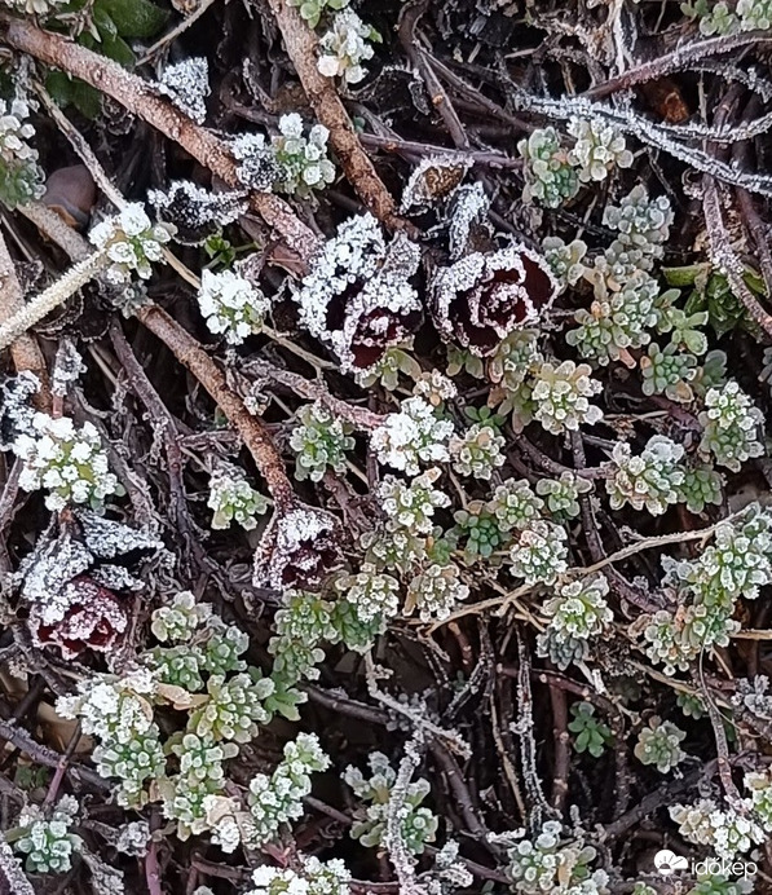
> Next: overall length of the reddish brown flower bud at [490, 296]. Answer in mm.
22 millimetres
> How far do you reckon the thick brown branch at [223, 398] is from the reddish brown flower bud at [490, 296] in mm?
58 millimetres
